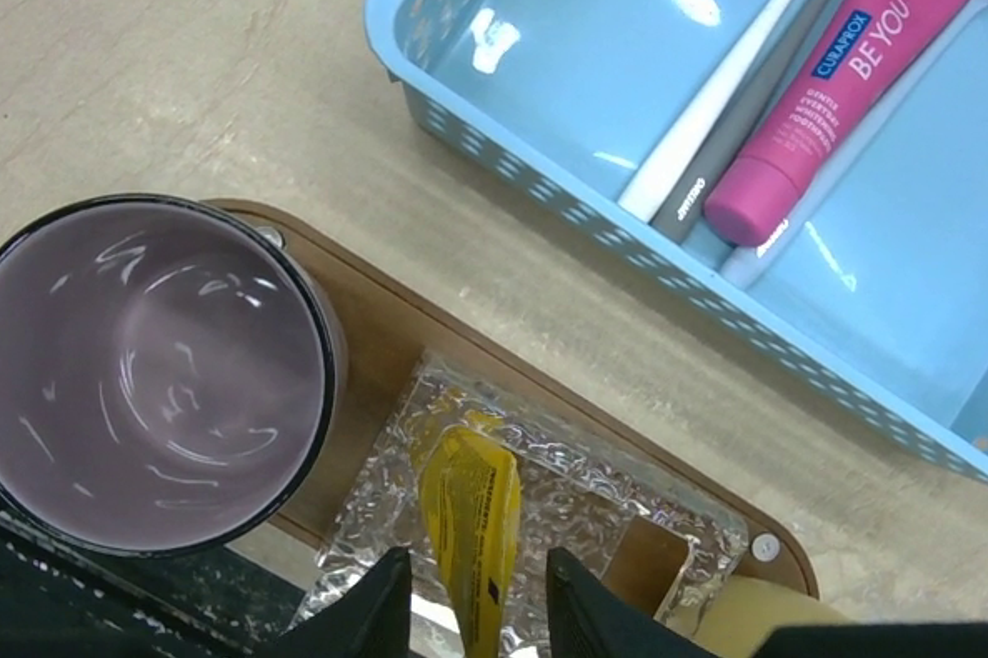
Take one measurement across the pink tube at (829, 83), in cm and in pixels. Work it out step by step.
Physical size: about 3.0 cm
Endpoints: (805, 63), (865, 113)
Size in the image = sqrt((865 - 805)^2 + (113 - 63)^2) = 78 px
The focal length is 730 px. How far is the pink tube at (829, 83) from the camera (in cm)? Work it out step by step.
Distance = focal length * physical size / size in the image = 730 * 3.0 / 78 = 28.1 cm
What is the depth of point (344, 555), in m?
0.19
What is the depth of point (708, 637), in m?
0.23
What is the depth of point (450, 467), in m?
0.16
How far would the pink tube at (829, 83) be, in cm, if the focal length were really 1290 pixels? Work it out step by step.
Distance = focal length * physical size / size in the image = 1290 * 3.0 / 78 = 49.6 cm
